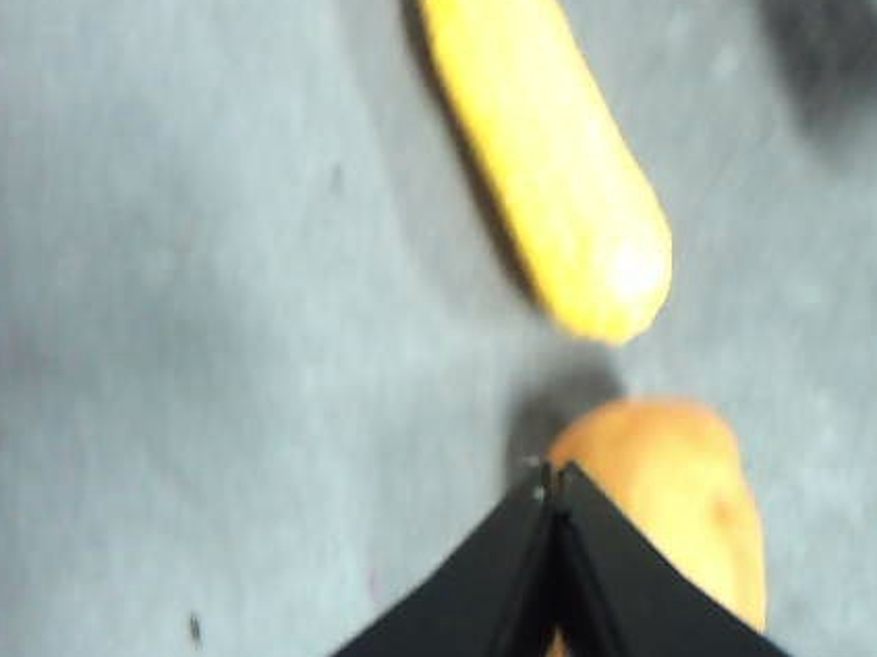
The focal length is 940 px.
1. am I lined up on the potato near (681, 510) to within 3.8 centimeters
No.
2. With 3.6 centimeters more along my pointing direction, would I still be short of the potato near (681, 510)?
Yes.
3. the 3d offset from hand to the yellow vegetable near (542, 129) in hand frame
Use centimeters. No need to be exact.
0 to the left, 2 up and 15 forward
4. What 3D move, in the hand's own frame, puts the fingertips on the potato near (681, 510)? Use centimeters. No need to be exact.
3 to the right, 6 down and 8 forward
